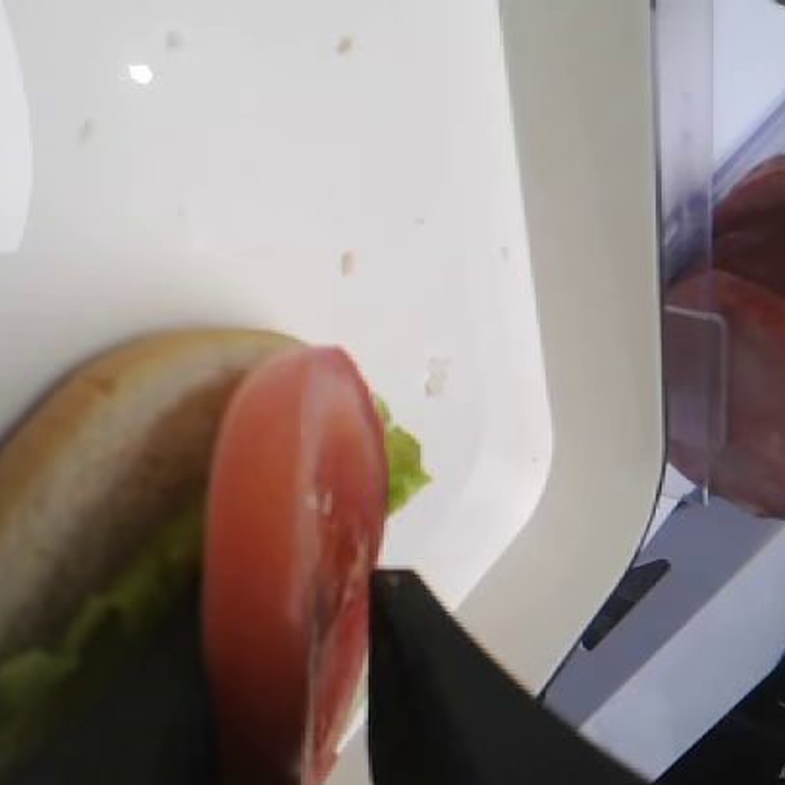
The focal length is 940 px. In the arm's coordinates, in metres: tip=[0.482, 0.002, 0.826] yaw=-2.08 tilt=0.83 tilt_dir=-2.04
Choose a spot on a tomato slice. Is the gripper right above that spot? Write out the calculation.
Tomato slice: at (297, 467)
Where the gripper would land: (141, 553)
Error right in the image ≈ -0.013 m (measured in the arm's xy plane; from this camera angle, the point appears right of the landing spot)
Error up in the image ≈ 0.030 m
Image right, in the arm's axes = (cos(yaw), sin(yaw)) = (cos(-2.08), sin(-2.08)) = (-0.487, -0.873)
Image up, in the arm's axes = (-sin(yaw), cos(yaw)) = (0.873, -0.487)
Move = error right × image right + error up × image up = -0.013 × (-0.487, -0.873) + 0.030 × (0.873, -0.487) = (0.033, -0.003) m
Target = tip + move = (0.482, 0.002) + (0.033, -0.003) = (0.515, -0.001) m
Length of the move = √(0.033² + (-0.003)²) = 0.033 m
Lined up (within 0.02 m)? 0.033 ≥ 0.02, so no
